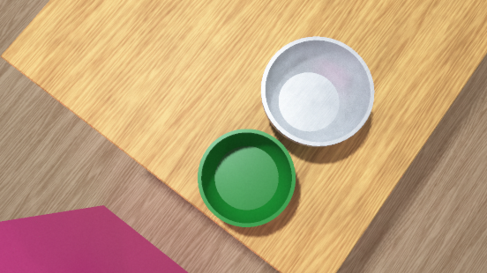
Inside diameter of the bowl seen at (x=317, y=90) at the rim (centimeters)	12
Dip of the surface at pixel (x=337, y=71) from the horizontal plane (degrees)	53
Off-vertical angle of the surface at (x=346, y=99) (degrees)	44
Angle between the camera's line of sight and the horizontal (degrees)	80
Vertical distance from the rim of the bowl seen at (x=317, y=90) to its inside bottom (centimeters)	4
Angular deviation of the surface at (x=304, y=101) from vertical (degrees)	90
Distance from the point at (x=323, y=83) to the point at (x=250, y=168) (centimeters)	14
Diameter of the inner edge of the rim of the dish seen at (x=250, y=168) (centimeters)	10
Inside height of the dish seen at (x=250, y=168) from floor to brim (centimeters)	4
